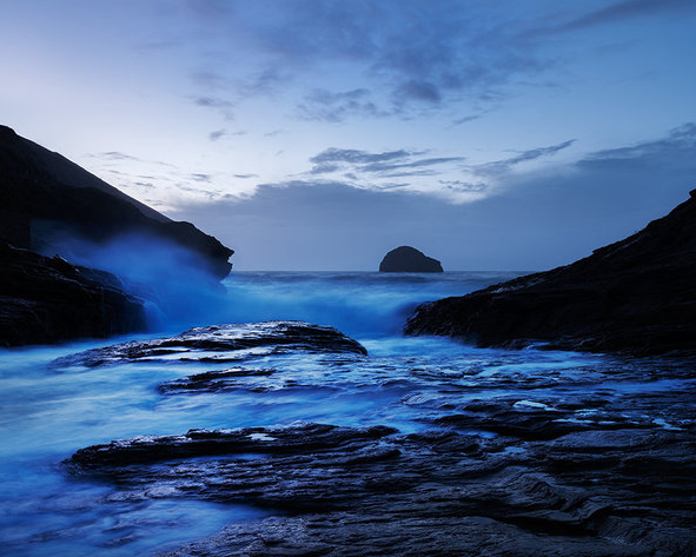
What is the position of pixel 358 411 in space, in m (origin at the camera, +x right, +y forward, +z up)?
(0.12, 5.95, -1.55)

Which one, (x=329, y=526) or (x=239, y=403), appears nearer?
(x=329, y=526)

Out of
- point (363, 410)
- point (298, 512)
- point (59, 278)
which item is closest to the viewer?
point (298, 512)

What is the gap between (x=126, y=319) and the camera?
1758 centimetres

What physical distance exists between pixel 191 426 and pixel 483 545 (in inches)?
158

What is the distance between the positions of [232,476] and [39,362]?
8.56 m

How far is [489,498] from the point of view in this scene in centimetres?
300

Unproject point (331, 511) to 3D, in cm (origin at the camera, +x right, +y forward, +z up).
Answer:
(-10, 302, -138)

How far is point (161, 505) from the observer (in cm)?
332

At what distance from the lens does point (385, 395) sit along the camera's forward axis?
6675 millimetres

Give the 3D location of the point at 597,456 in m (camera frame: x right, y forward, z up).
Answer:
(1.74, 3.60, -1.24)

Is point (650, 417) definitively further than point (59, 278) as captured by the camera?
No

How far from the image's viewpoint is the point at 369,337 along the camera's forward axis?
21.1m

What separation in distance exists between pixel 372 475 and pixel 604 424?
228 centimetres

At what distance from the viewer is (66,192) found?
24436 mm

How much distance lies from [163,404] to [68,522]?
142 inches

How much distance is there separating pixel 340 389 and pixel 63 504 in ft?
13.2

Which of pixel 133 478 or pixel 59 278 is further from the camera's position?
pixel 59 278

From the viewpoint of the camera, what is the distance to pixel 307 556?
2.40m

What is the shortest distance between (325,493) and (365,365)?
20.0 feet

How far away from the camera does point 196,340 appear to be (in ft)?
37.1

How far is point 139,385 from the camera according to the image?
7.86 metres

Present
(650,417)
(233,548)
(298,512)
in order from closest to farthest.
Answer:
1. (233,548)
2. (298,512)
3. (650,417)
